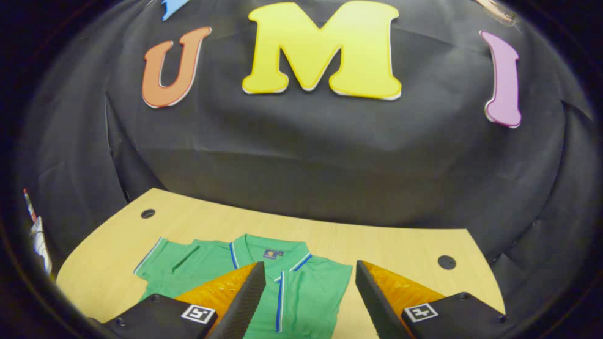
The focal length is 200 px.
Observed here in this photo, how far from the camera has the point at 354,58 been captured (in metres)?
0.339

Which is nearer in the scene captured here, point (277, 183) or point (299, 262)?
point (299, 262)

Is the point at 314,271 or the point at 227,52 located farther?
the point at 227,52

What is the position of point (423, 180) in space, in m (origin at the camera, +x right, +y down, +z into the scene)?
(0.289, 0.025, 0.397)

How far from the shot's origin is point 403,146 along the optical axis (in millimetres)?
379

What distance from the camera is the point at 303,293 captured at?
0.284 metres

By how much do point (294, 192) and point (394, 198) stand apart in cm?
25.5

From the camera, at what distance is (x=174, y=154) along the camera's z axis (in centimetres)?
52.5

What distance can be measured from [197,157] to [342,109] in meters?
0.422

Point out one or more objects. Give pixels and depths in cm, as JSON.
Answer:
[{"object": "green polo shirt", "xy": [288, 328], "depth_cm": 20.7}, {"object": "wooden table", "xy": [399, 246], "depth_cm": 39.8}]

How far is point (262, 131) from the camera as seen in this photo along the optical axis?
1.464ft

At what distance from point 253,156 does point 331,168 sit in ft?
0.637

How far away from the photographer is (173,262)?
312 mm

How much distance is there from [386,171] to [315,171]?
164mm

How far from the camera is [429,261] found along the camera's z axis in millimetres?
334

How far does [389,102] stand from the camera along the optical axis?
35.4cm

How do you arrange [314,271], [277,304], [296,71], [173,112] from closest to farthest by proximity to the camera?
1. [277,304]
2. [314,271]
3. [296,71]
4. [173,112]

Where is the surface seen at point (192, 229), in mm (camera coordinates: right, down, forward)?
(-294, 177, 439)
